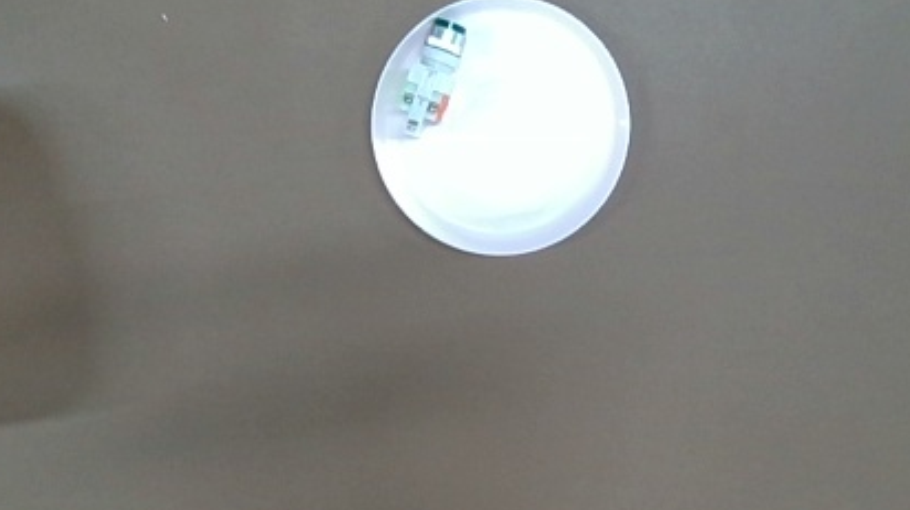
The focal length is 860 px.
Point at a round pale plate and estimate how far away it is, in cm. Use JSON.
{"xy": [517, 166], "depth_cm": 62.6}
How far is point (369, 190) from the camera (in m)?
0.636
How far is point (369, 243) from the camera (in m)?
0.642
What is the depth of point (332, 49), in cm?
62.0
